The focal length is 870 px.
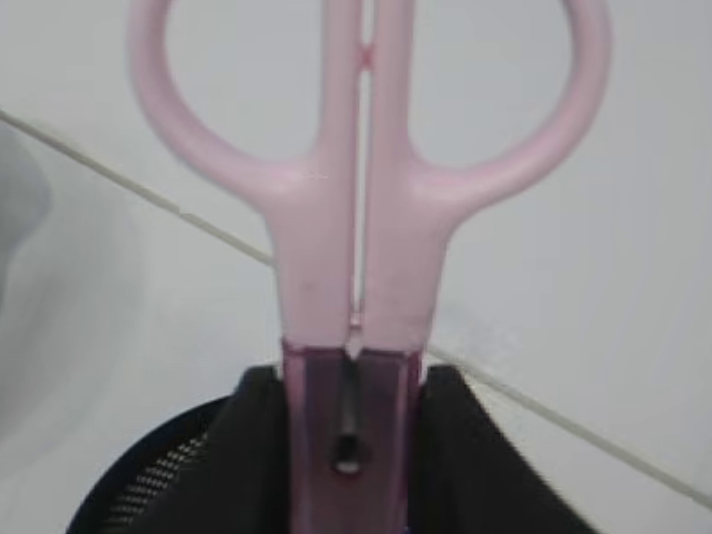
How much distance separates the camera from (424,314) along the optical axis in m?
0.106

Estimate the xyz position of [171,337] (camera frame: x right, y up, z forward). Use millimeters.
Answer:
(-66, -25, 314)

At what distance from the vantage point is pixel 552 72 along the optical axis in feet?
1.499

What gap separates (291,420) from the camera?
0.107 m

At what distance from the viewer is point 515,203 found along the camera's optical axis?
38.1cm

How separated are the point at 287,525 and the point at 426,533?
17 millimetres

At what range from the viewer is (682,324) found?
13.52 inches

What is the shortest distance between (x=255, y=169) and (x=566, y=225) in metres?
0.293

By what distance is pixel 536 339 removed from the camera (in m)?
0.331

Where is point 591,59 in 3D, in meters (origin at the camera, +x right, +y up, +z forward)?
(0.027, 0.023, 0.097)

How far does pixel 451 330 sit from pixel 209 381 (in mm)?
91

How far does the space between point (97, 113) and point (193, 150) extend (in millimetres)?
315

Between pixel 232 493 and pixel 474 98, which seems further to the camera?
pixel 474 98

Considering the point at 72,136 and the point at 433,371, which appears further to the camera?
the point at 72,136

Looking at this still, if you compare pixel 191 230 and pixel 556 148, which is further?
pixel 191 230

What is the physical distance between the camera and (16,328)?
1.013 ft

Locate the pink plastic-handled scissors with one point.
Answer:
(369, 171)

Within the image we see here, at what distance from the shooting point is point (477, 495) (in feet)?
0.284
